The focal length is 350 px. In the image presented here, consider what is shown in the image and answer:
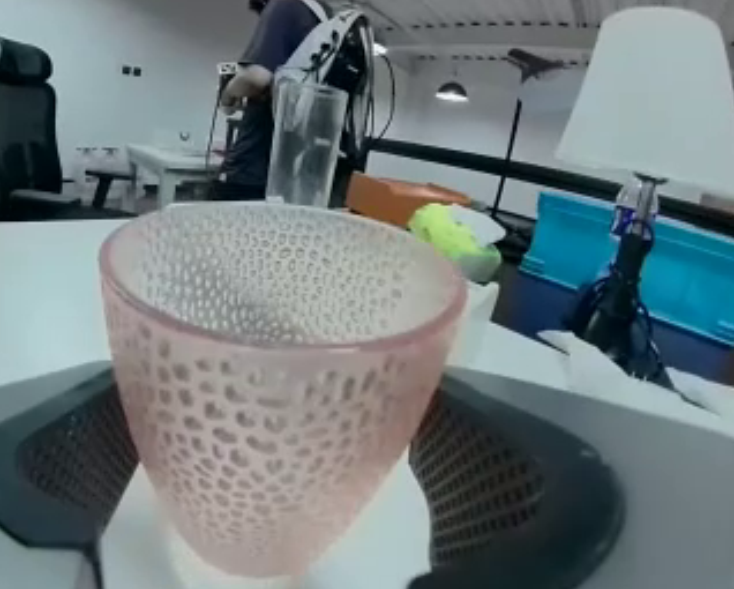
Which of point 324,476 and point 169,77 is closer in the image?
point 324,476

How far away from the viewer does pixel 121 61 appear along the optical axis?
92.90 inches

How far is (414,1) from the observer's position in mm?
3480

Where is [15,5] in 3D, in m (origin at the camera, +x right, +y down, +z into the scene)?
(-2.993, -2.383, 1.327)

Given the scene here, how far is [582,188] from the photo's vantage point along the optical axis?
51.92 inches

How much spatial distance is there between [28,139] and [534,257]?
1680 millimetres

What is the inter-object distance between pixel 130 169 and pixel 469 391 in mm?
1772

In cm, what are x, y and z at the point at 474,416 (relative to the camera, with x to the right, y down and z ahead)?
(2.5, 2.8, 8.3)

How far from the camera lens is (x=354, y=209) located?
0.73 metres

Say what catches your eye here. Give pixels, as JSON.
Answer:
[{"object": "pink cup", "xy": [268, 375]}]

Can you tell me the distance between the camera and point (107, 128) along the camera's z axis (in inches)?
101.58

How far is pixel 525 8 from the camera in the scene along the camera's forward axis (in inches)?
131.91

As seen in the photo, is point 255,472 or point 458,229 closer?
point 255,472

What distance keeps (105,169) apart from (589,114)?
1715 millimetres

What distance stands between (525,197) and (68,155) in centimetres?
522.2

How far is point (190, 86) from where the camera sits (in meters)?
3.04

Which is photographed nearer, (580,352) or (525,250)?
(580,352)

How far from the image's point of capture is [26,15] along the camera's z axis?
4.772 feet
